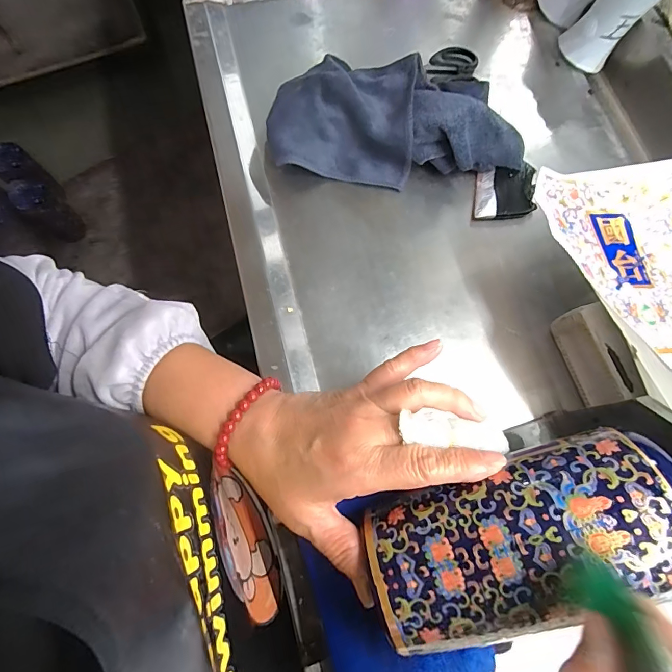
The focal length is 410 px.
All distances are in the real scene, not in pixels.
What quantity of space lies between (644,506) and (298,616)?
0.726ft

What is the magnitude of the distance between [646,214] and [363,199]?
0.781ft

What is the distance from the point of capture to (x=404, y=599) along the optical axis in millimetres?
202

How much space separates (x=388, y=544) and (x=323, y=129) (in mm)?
352

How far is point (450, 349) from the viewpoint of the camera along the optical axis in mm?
355

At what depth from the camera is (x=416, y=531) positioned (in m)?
0.213

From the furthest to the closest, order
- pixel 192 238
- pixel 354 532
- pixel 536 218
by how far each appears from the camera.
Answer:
pixel 192 238, pixel 536 218, pixel 354 532

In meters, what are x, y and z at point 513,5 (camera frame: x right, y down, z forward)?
(0.216, -0.403, 0.483)

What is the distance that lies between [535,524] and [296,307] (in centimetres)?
24.1

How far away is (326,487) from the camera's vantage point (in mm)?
220

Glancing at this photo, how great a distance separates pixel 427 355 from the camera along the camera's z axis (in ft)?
0.872

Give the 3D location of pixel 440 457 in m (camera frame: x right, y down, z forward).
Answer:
(0.056, 0.065, 0.220)

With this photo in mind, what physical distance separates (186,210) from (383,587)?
1.049 meters

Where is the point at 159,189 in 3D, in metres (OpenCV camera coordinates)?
(-0.459, -0.384, 1.065)

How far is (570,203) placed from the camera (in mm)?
312

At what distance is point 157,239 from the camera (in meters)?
1.026

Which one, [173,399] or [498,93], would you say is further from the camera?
[498,93]

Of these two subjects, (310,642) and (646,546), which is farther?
(310,642)

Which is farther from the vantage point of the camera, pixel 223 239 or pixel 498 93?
pixel 223 239

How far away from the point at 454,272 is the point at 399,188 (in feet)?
0.338

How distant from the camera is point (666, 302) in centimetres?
31.3

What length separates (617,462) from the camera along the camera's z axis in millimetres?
201

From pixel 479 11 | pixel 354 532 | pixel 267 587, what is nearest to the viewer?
pixel 354 532
